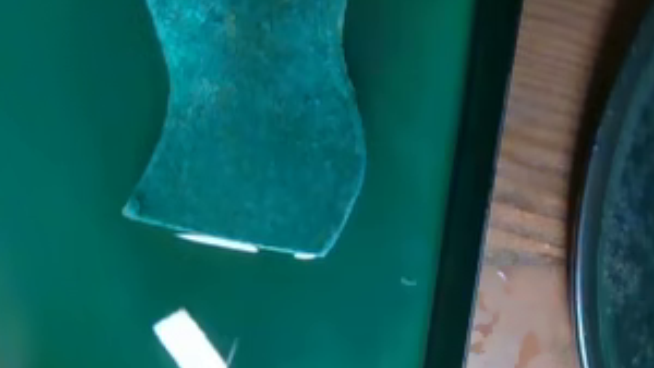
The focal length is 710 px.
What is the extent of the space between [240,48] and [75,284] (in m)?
0.102

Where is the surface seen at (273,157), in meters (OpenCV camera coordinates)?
(-0.016, -0.008, 0.232)

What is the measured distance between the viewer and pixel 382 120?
251mm

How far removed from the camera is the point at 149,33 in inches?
9.68

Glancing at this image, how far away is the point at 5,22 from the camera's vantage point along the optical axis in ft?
0.802

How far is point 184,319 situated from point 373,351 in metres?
0.070

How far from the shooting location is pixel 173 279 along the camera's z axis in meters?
0.257

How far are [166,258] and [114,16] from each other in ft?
0.269

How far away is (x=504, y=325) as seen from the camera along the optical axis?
265mm

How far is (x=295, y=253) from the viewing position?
23.6 cm

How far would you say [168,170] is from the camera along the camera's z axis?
234 millimetres

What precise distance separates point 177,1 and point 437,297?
0.134m

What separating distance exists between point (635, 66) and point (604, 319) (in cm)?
9.5

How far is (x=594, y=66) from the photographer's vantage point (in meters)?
0.253

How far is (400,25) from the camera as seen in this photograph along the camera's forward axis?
24.7cm

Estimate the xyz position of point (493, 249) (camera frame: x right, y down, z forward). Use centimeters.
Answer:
(6.3, 2.5, 26.2)

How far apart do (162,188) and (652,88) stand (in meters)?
0.175

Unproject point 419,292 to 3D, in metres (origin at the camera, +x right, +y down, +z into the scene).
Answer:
(0.035, 0.041, 0.260)
